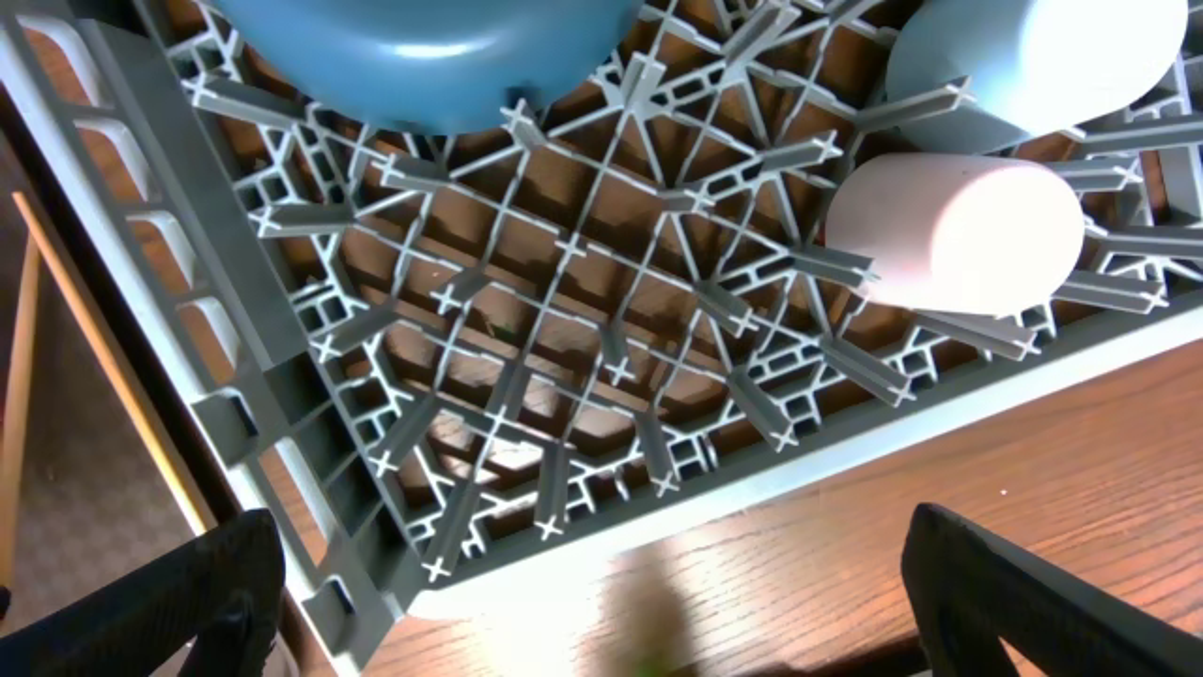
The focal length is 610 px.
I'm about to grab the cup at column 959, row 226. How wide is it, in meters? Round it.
Around 0.06 meters, I'd say.

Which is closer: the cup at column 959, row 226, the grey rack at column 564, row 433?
The cup is the nearer one.

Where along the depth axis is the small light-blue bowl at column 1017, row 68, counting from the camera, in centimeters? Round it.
It's about 22 centimeters away.

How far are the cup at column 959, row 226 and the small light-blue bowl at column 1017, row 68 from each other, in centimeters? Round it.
I get 6 centimeters.

